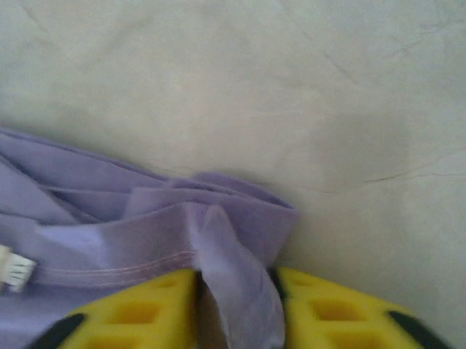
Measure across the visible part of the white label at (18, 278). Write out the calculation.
True size ≈ 1.5 cm
Edge pixels: (18, 254), (18, 292)
Size in pixels = 292 − 254 = 38 px
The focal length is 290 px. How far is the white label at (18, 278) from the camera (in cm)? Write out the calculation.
Distance from the camera = focal length × true size / size in pixels = 290 × 1.5 / 38 = 11.4 cm
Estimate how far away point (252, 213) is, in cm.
9.8
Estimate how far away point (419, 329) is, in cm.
5.7
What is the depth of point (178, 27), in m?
0.11
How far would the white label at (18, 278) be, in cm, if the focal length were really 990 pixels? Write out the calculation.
Distance from the camera = focal length × true size / size in pixels = 990 × 1.5 / 38 = 39.1 cm
